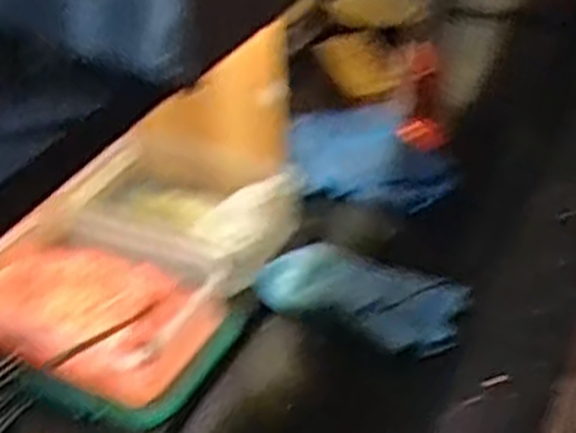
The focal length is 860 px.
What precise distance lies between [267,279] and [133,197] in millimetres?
209

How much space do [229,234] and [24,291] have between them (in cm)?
21.8

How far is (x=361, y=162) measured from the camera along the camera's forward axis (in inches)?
42.49

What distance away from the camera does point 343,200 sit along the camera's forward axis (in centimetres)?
107.9

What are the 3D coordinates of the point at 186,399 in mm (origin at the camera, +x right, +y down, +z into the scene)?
(-99, 178, 839)

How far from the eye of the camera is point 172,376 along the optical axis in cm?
83.9

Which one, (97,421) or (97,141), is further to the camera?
(97,421)

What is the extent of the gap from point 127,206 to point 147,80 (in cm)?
38.7

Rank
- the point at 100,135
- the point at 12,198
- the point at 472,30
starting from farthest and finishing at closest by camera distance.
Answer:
the point at 472,30 > the point at 100,135 > the point at 12,198

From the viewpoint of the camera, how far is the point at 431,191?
112.0 cm

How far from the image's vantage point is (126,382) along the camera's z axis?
31.63 inches

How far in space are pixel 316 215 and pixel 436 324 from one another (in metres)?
0.285

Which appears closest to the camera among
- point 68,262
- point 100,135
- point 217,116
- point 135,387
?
point 100,135

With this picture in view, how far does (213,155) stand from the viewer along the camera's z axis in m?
1.035

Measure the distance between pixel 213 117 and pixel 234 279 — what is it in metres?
0.211

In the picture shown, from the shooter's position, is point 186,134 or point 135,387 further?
point 186,134

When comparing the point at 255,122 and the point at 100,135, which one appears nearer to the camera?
the point at 100,135

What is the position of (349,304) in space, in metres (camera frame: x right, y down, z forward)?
(0.064, 0.092, 0.905)

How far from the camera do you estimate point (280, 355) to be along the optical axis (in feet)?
2.986

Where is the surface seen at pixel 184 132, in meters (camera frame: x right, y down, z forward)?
(-0.124, -0.101, 1.034)

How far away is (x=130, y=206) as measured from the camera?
1.023 metres

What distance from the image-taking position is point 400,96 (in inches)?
46.12

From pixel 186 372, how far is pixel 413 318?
23.5 centimetres
